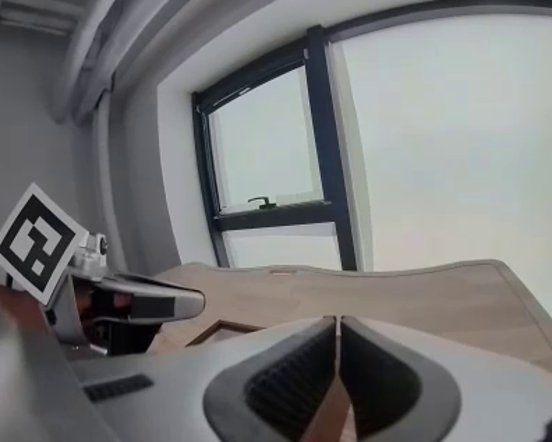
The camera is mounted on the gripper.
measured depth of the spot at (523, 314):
18.1 cm
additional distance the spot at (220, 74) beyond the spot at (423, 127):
49.6 cm
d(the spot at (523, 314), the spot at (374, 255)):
77.4 cm
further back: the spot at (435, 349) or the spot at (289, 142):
The spot at (289, 142)
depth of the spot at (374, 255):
95.1 cm
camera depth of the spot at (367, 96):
81.3 cm
